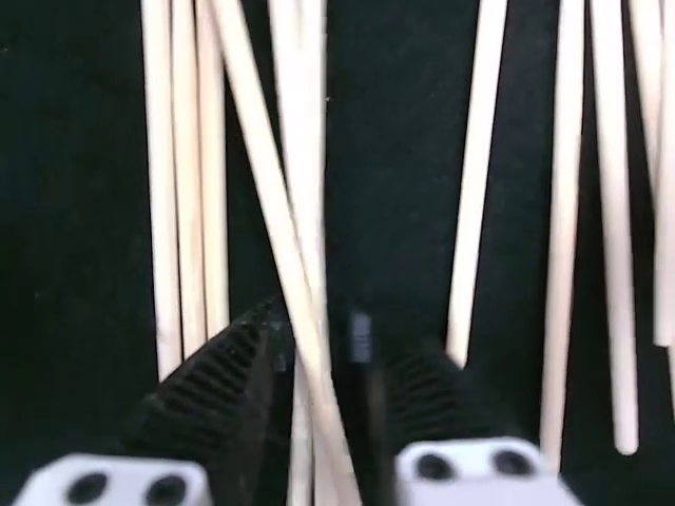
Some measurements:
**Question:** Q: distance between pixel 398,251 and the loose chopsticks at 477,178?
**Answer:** Just about 0.027 m.

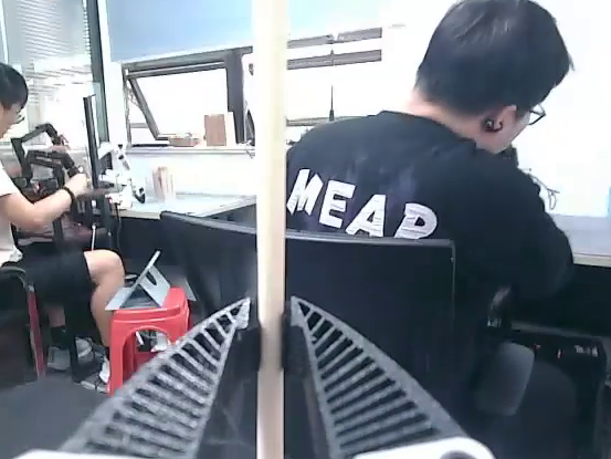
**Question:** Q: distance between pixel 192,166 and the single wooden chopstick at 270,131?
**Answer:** Just about 2.542 m.

